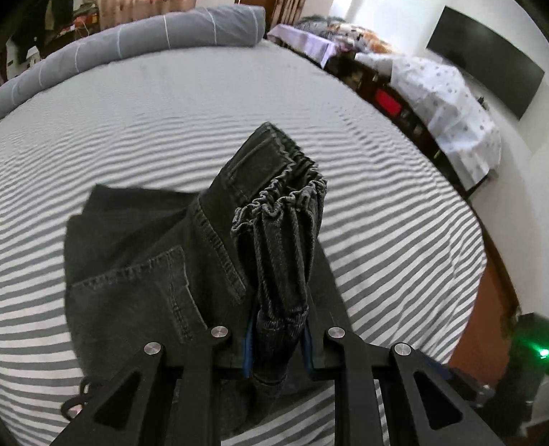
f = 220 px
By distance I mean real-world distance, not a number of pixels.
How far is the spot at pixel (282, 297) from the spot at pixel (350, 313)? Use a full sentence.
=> From the spot at pixel (282, 297) to the spot at pixel (350, 313) it is 0.162 meters.
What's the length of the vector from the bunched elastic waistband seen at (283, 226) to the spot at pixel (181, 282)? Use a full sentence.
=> Between the bunched elastic waistband seen at (283, 226) and the spot at pixel (181, 282), the distance is 0.113 meters.
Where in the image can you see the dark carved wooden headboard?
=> I can't see the dark carved wooden headboard here.
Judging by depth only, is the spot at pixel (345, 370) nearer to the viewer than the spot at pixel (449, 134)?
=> yes
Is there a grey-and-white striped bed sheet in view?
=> yes
